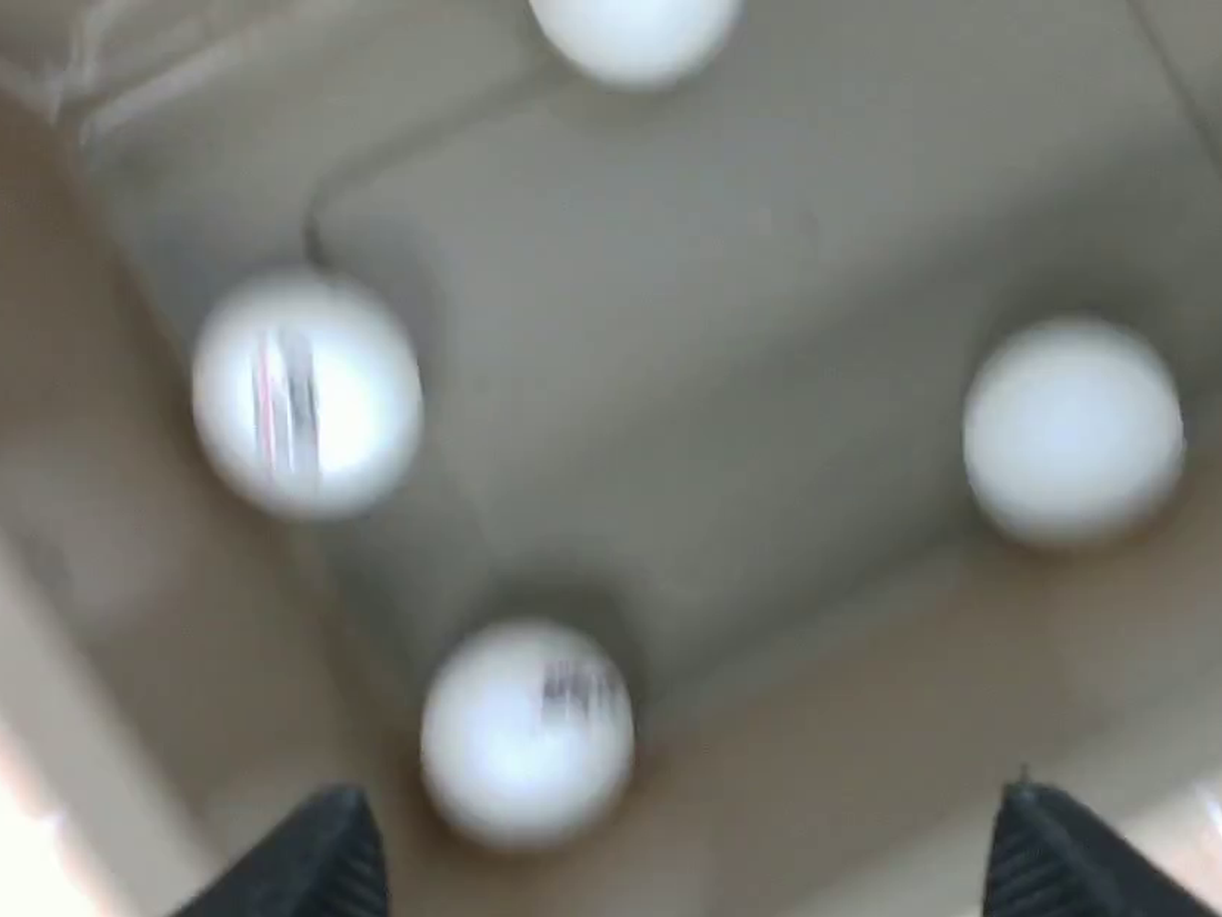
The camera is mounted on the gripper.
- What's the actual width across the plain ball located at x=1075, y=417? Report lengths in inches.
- Approx. 1.6 inches.
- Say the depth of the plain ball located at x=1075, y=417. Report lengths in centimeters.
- Approx. 24.8 centimeters.
